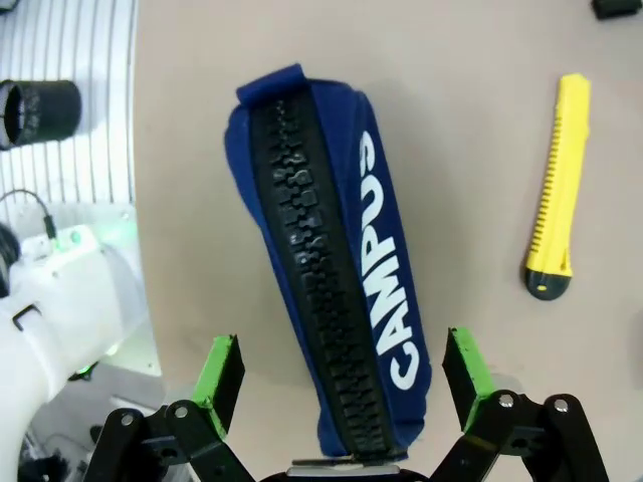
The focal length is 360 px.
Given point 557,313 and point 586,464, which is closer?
point 586,464

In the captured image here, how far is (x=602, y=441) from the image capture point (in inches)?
10.15

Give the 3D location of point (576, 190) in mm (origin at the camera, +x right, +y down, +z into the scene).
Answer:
(158, -36, 187)

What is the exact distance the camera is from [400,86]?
19.4cm

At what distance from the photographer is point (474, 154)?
0.657 feet

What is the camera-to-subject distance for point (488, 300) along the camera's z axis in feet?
0.74

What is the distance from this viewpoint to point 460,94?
7.51 inches

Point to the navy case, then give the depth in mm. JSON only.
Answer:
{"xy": [332, 272], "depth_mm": 134}

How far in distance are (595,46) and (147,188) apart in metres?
0.32

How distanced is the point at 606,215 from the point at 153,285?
0.33 meters

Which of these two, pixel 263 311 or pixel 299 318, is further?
pixel 263 311

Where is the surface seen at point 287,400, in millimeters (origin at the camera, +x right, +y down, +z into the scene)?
(-26, 120, 272)

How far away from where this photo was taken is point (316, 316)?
5.40 inches

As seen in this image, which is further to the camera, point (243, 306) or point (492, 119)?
point (243, 306)

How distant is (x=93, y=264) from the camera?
36.8cm

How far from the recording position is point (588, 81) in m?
0.17

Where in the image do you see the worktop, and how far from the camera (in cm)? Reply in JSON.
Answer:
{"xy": [472, 121], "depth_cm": 19.4}

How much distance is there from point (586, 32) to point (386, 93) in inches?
5.85

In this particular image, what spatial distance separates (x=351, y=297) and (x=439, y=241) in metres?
0.11
